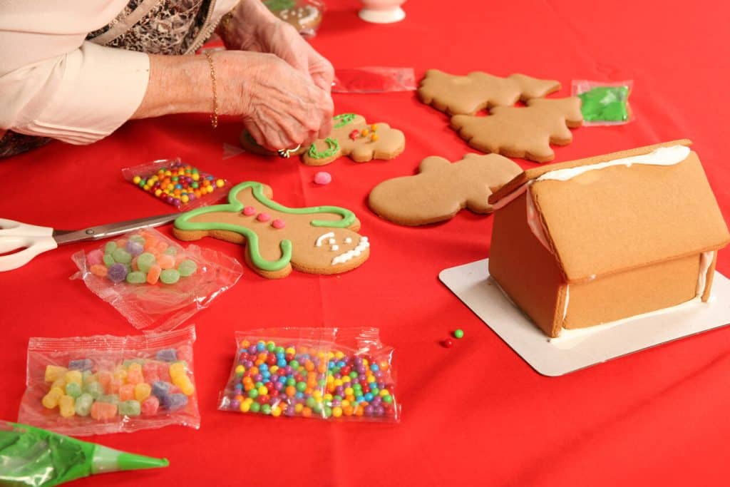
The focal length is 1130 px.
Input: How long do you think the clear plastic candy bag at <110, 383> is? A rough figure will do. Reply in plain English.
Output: Estimated 0.10 m.
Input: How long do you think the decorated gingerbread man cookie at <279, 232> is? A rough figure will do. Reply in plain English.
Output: Estimated 0.13 m.
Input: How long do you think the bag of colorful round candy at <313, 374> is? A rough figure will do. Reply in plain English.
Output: Estimated 0.10 m.
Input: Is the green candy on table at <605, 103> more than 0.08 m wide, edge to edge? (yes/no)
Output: No
